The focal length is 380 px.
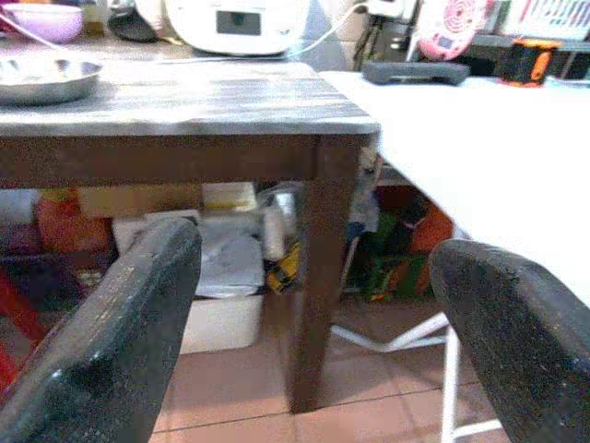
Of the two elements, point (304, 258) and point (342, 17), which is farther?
point (342, 17)

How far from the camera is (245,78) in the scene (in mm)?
636

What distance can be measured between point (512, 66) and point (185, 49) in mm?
692

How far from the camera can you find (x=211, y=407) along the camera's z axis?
35.21 inches

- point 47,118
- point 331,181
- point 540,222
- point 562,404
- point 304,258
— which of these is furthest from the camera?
point 304,258

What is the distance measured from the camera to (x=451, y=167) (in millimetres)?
385

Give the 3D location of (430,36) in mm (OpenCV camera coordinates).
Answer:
(257, -362, 728)

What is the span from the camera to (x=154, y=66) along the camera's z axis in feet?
2.198

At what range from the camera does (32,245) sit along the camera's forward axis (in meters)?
1.017

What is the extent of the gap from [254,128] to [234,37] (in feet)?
1.304

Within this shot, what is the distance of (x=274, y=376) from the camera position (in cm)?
96.8

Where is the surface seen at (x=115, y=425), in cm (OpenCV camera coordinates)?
(-3.0, 3.3, 6.2)

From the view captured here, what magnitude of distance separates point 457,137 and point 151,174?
0.384 metres

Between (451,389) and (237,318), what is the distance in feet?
1.702

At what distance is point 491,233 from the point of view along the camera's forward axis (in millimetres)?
297

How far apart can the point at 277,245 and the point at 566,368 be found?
0.975m

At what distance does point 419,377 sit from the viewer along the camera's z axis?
0.992 m

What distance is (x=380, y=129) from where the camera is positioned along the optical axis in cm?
47.6

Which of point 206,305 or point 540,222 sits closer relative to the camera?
point 540,222

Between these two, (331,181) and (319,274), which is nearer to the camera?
(331,181)

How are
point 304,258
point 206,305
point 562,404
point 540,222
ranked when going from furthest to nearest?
point 206,305
point 304,258
point 540,222
point 562,404

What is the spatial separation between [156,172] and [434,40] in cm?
59.5

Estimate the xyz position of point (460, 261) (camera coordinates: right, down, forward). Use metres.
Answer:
(0.040, 0.010, 0.094)
